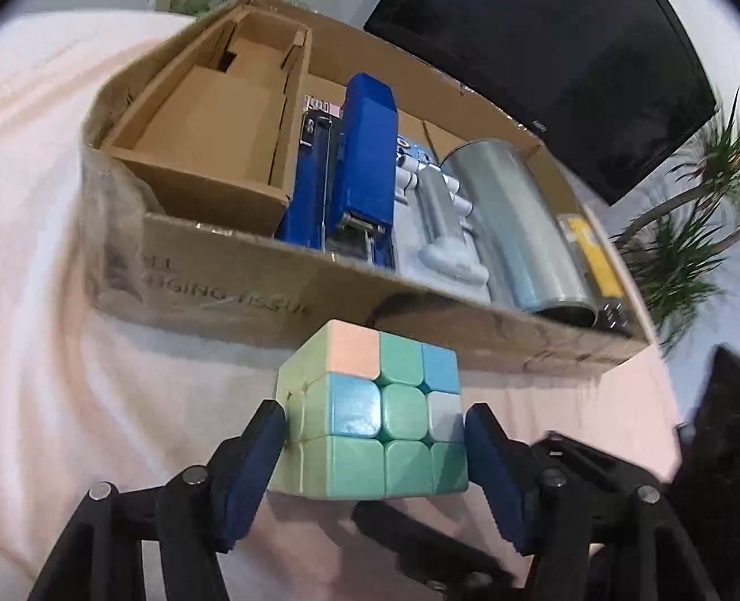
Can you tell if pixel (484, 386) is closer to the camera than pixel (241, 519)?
nope
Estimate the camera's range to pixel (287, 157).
14.9 cm
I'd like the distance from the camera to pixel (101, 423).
10.8 cm
